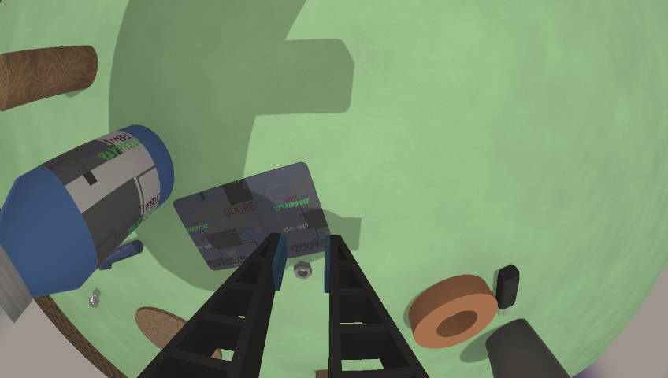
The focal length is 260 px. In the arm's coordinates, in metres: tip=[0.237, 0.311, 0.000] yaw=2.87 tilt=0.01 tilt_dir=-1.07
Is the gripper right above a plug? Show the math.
Plug: at (506, 289)
Spot straight below the gripper: (310, 217)
Gap right in the image ≈ 0.138 m
Gap up in the image ≈ -0.053 m
Image right, in the arm's axes = (cos(yaw), sin(yaw)) = (cos(2.87), sin(2.87)) = (-0.963, 0.268)
Image up, in the arm's axes = (-sin(yaw), cos(yaw)) = (-0.268, -0.963)
Move = gap right × image right + gap up × image up = 0.138 × (-0.963, 0.268) + (-0.053) × (-0.268, -0.963) = (-0.119, 0.088) m
Target = tip + move = (0.237, 0.311) + (-0.119, 0.088) = (0.118, 0.399) m
Distance to move = √((-0.119)² + 0.088²) = 0.148 m
Lined up (within 0.02 m)? 0.148 ≥ 0.02, so no
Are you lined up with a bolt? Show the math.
Bolt: at (122, 253)
Spot straight below the gripper: (310, 217)
Gap right in the image ≈ -0.139 m
Gap up in the image ≈ -0.035 m
Image right, in the arm's axes = (cos(yaw), sin(yaw)) = (cos(2.87), sin(2.87)) = (-0.963, 0.268)
Image up, in the arm's axes = (-sin(yaw), cos(yaw)) = (-0.268, -0.963)
Move = gap right × image right + gap up × image up = -0.139 × (-0.963, 0.268) + (-0.035) × (-0.268, -0.963) = (0.143, -0.004) m
Target = tip + move = (0.237, 0.311) + (0.143, -0.004) = (0.380, 0.307) m
Distance to move = √(0.143² + (-0.004)²) = 0.143 m
Lined up (within 0.02 m)? 0.143 ≥ 0.02, so no
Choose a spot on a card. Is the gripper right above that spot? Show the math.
Card: at (254, 215)
Spot straight below the gripper: (310, 217)
Gap right in the image ≈ -0.031 m
Gap up in the image ≈ 0.000 m
Image right, in the arm's axes = (cos(yaw), sin(yaw)) = (cos(2.87), sin(2.87)) = (-0.963, 0.268)
Image up, in the arm's axes = (-sin(yaw), cos(yaw)) = (-0.268, -0.963)
Move = gap right × image right + gap up × image up = -0.031 × (-0.963, 0.268) + 0.000 × (-0.268, -0.963) = (0.030, -0.008) m
Target = tip + move = (0.237, 0.311) + (0.030, -0.008) = (0.267, 0.303) m
Distance to move = √(0.030² + (-0.008)²) = 0.031 m
Lined up (within 0.02 m)? 0.031 ≥ 0.02, so no
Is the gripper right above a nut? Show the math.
Nut: at (302, 273)
Spot straight below the gripper: (310, 217)
Gap right in the image ≈ -0.005 m
Gap up in the image ≈ -0.040 m
Image right, in the arm's axes = (cos(yaw), sin(yaw)) = (cos(2.87), sin(2.87)) = (-0.963, 0.268)
Image up, in the arm's axes = (-sin(yaw), cos(yaw)) = (-0.268, -0.963)
Move = gap right × image right + gap up × image up = -0.005 × (-0.963, 0.268) + (-0.040) × (-0.268, -0.963) = (0.016, 0.037) m
Target = tip + move = (0.237, 0.311) + (0.016, 0.037) = (0.253, 0.348) m
Distance to move = √(0.016² + 0.037²) = 0.040 m
Lined up (within 0.02 m)? 0.040 ≥ 0.02, so no
